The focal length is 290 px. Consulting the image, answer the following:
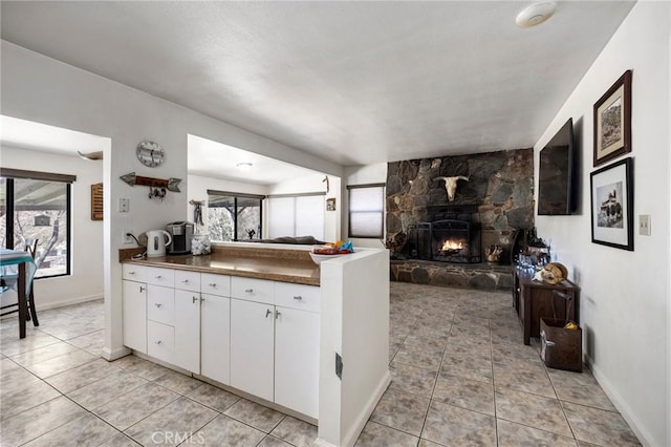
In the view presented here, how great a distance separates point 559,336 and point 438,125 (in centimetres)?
268

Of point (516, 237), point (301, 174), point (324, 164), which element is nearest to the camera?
point (516, 237)

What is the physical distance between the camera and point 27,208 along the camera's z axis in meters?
3.70

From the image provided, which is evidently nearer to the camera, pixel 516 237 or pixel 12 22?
pixel 12 22

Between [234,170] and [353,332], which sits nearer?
[353,332]

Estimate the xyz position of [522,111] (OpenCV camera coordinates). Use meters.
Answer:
(2.13, -1.27, 3.29)

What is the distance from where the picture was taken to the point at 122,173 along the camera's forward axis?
250cm

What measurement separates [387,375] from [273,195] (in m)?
6.81

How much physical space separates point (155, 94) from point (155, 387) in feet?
8.21

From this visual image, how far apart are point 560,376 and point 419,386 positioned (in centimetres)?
109

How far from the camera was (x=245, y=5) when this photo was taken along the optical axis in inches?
63.7

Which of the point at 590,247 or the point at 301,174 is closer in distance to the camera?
the point at 590,247

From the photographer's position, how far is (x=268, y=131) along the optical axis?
3.93 meters

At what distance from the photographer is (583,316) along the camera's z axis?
2.36m

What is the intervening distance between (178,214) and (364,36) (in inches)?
94.8

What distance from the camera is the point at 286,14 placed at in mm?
1688

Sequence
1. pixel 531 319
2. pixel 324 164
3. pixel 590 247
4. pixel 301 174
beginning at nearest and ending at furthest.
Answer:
pixel 590 247, pixel 531 319, pixel 324 164, pixel 301 174

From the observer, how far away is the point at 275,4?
161 centimetres

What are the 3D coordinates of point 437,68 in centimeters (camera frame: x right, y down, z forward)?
(82, -124, 232)

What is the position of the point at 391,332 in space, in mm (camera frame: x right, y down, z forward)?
(582, 1126, 2996)

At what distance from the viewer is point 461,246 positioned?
215 inches

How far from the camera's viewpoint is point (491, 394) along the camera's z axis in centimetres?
194

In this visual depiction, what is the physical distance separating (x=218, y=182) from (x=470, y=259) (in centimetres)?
581
